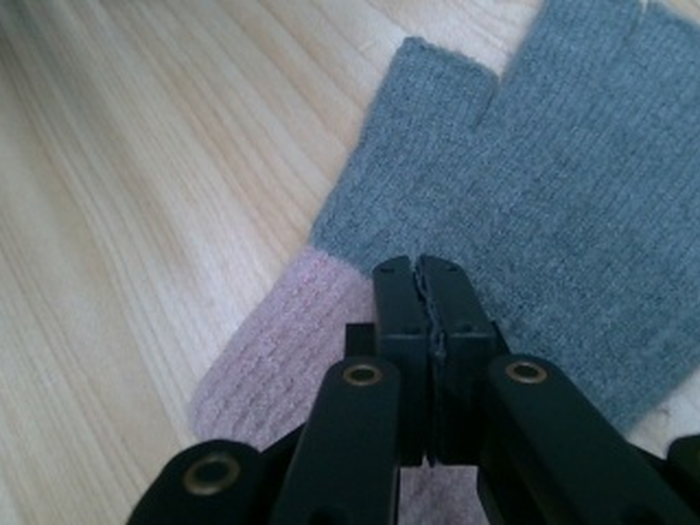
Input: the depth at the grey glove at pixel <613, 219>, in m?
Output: 0.108 m
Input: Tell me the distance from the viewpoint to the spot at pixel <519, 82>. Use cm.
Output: 12.8 cm
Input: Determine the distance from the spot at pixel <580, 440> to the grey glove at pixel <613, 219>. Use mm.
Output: 71 mm
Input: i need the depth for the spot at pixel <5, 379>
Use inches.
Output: 5.3 in
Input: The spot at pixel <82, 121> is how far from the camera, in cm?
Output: 14.5 cm
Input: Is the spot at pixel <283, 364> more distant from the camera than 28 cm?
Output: no
